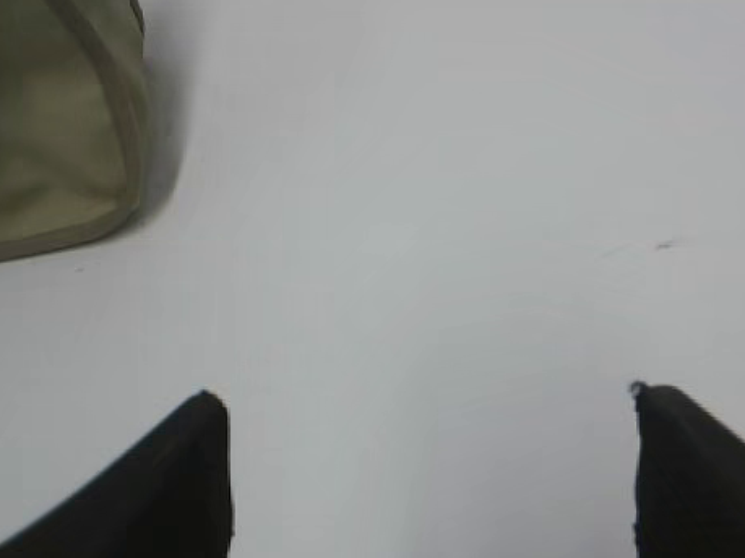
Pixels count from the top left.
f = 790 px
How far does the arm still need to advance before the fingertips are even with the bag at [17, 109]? 27.9 cm from the fingertips.
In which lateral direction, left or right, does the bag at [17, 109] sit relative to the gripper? Going by the photo, left.
